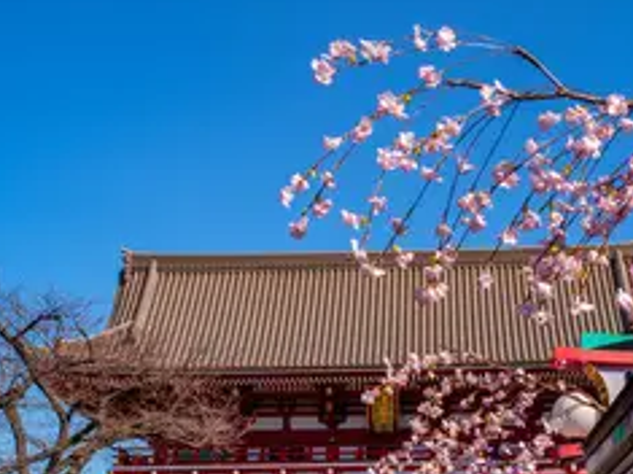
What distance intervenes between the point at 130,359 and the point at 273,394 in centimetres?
648

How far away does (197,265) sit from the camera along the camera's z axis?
41.7 metres

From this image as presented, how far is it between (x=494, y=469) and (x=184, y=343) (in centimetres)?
1568

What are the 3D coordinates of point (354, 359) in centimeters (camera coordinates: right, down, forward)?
(94, 305, 3498)

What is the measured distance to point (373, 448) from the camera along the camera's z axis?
112ft

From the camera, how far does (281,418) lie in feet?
115

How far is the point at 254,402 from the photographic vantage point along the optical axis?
3497cm

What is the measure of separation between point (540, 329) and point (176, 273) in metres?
11.4

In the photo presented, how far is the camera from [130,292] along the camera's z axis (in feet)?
132

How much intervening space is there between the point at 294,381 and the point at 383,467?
404 cm

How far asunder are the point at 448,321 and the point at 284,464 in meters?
6.66

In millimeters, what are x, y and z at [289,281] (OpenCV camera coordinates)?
(-772, 1292, 40772)

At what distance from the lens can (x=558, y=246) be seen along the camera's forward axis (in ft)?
25.2

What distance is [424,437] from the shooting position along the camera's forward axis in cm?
3247

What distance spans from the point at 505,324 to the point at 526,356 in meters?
2.48

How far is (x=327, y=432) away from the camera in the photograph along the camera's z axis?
34815mm

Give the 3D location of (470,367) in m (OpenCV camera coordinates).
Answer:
(3.71, 3.16, 33.91)

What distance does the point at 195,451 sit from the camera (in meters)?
33.5
